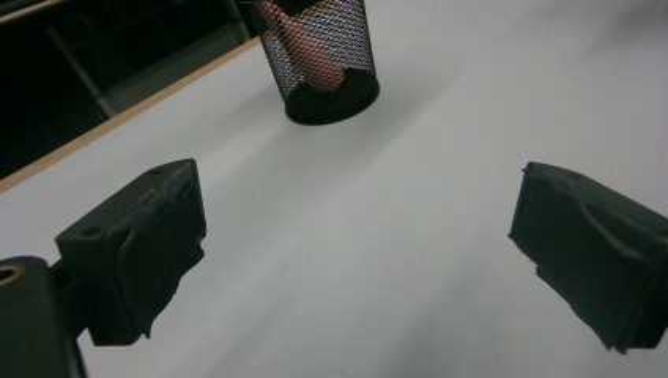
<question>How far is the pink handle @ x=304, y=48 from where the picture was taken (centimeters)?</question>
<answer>~23.1 centimeters</answer>
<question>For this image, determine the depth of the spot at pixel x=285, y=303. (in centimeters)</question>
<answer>~16.1 centimeters</answer>
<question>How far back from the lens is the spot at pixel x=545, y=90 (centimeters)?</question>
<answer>~23.6 centimeters</answer>
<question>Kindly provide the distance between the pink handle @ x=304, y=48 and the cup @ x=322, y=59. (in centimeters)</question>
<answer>~1.4 centimeters</answer>
